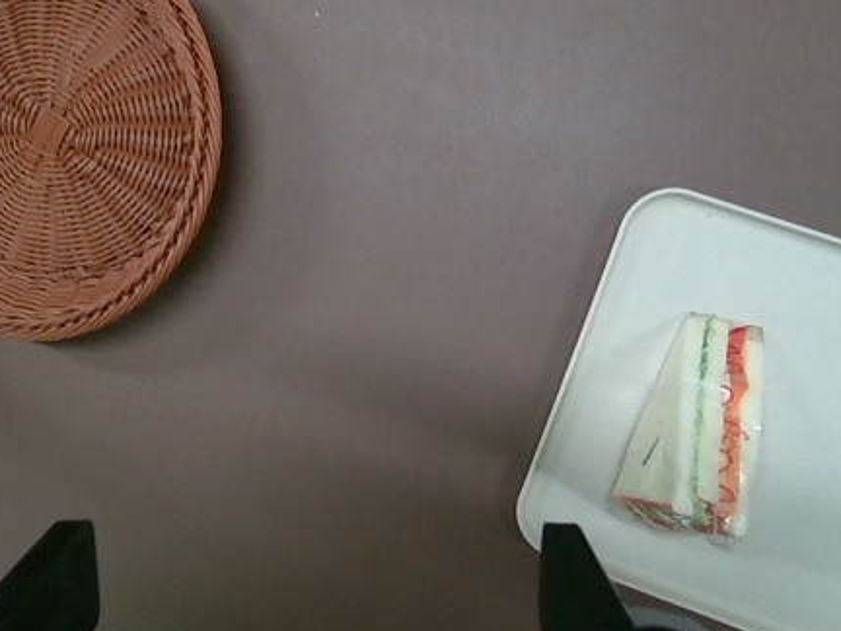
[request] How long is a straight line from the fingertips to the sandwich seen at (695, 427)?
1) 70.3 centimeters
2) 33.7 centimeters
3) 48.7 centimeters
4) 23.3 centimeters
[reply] 2
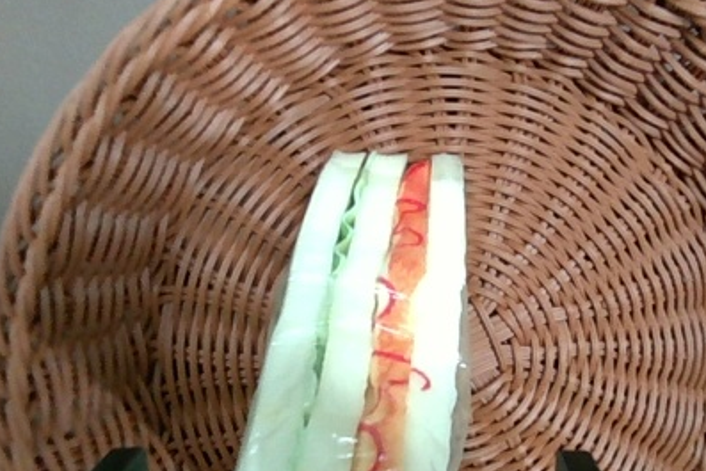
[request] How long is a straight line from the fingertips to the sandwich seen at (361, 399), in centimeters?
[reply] 1.5 centimeters.
